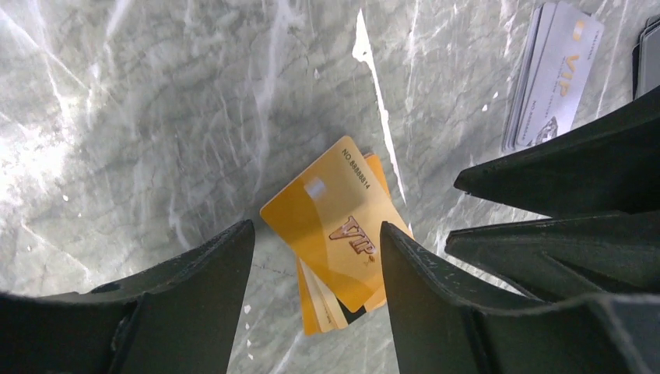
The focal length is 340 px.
- If the silver-grey VIP card at (576, 30) slid steadily rightward across the picture while the orange-gold card at (328, 210) stayed put, would their side-to-side gap shrink at first?
Options: yes | no
- no
- Loading items starting from the right side of the image, is the silver-grey VIP card at (576, 30) loaded before or after the orange-gold card at (328, 210)?
Options: after | before
- before
